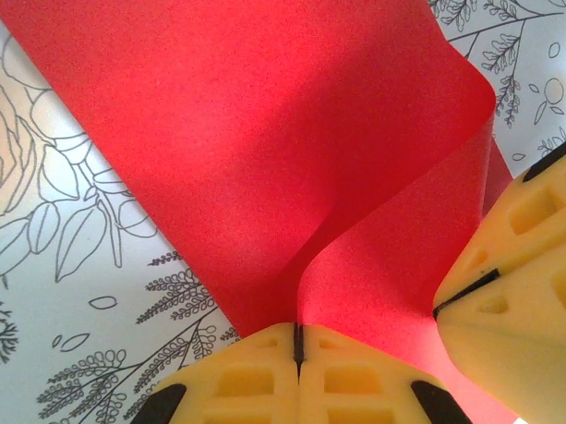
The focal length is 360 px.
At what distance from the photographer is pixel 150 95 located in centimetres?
8.2

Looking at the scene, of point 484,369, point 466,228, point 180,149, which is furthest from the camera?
point 466,228

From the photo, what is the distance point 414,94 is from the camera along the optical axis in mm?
103

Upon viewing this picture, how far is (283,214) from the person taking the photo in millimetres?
92

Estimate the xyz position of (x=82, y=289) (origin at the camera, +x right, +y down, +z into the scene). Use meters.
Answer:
(-0.045, 0.017, 0.081)

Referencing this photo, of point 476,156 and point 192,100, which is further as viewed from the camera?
point 476,156

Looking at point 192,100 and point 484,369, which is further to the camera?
point 192,100

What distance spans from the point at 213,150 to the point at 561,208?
0.073m

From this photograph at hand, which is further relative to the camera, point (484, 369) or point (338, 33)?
point (338, 33)

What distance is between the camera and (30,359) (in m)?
0.078

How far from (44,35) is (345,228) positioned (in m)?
0.082

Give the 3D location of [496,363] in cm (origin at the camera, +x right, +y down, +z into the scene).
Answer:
(3.6, 2.6, 6.0)

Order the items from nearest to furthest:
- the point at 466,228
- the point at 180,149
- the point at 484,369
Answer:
the point at 484,369
the point at 180,149
the point at 466,228

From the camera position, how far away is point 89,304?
0.266 ft

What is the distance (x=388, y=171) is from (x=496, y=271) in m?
0.043

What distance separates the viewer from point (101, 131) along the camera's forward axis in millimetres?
80

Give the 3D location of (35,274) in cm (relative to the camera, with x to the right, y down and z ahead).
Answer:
(-5.3, 1.4, 7.8)

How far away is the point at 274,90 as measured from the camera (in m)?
0.091

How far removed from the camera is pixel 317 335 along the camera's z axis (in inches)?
3.24

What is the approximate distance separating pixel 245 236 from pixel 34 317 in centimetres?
4.9

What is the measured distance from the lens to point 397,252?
10.2 cm
